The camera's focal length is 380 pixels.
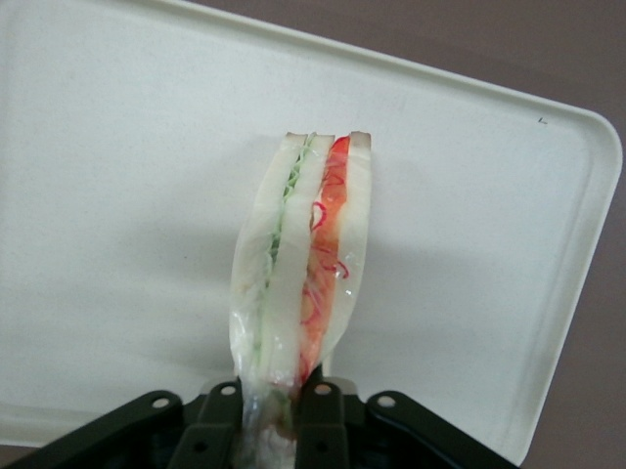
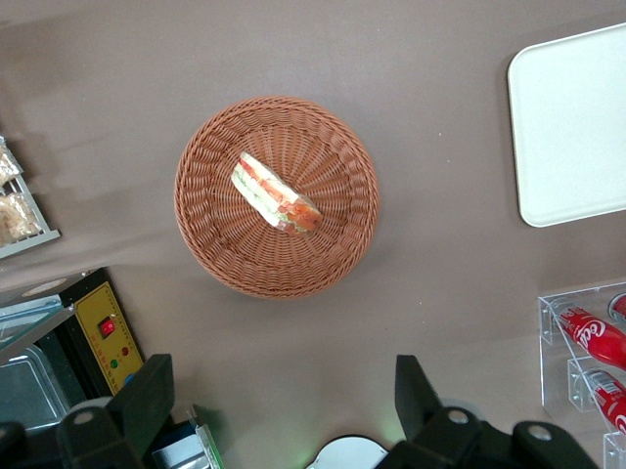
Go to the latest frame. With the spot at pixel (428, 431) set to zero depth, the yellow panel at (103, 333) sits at 48.1 cm.
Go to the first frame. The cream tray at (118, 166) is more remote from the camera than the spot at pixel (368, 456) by 10.6 cm.
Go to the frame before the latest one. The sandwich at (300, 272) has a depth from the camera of 13.2 cm.
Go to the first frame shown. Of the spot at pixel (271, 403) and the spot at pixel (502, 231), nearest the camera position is the spot at pixel (271, 403).
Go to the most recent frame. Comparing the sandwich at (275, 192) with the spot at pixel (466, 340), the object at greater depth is the spot at pixel (466, 340).
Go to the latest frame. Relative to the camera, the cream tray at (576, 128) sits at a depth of 55.4 cm.
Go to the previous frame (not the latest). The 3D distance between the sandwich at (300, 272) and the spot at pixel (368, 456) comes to 5.9 cm.
